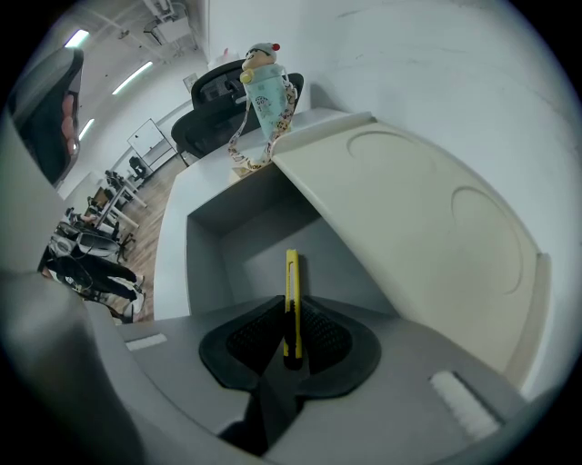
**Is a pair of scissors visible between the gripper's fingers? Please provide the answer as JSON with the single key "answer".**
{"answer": "no"}

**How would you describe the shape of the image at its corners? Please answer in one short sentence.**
The corners are dark and rounded, as is typical of a wide-angle fisheye lens.

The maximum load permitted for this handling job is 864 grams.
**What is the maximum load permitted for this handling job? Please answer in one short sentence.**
The maximum permitted load is 864 grams.

**What is the distance between the camera and the point at column 263, row 212? Reply in plain English.**
The point at column 263, row 212 sits about 6.5 inches away.

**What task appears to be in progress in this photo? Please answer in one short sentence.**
The gripper appears to be picking up a yellow utility knife from an open box or placing it inside.

